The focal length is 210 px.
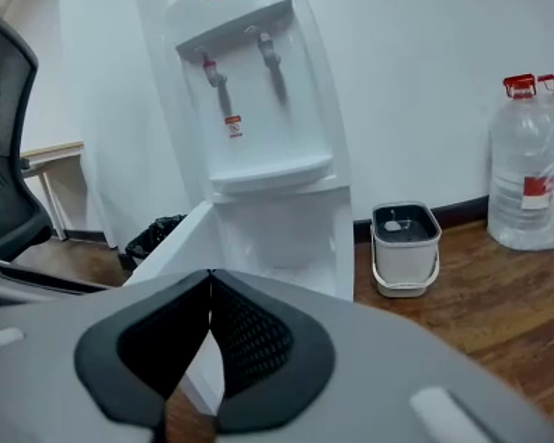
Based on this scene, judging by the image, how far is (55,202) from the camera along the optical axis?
1239 mm

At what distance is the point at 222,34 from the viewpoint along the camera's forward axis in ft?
0.922

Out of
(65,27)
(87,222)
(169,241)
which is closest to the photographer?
(169,241)

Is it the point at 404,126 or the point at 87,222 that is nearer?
the point at 404,126

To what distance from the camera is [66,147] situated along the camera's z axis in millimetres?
727

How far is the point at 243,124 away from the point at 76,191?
1.579 metres

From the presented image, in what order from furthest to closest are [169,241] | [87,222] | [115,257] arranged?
[87,222] → [115,257] → [169,241]

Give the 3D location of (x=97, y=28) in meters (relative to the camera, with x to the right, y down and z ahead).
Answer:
(-0.664, -0.730, 0.392)

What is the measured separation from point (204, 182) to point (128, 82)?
1.731 ft

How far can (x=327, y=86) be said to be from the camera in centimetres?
30.9

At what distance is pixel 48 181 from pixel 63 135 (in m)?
0.760

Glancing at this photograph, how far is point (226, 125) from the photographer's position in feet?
1.246

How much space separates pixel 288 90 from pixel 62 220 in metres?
2.186

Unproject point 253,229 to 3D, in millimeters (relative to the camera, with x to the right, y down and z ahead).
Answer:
(-49, 17, 450)

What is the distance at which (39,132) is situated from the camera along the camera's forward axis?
853mm

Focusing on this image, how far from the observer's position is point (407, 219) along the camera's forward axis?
69.0 cm

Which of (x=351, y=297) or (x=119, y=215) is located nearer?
(x=351, y=297)

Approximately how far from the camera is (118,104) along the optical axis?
53.5cm

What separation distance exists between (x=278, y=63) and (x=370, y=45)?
49.3 cm

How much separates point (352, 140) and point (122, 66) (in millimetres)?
867

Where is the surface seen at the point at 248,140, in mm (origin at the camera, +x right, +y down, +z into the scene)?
(-51, -157, 390)

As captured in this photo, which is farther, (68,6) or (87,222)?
(87,222)

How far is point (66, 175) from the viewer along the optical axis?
1064 mm
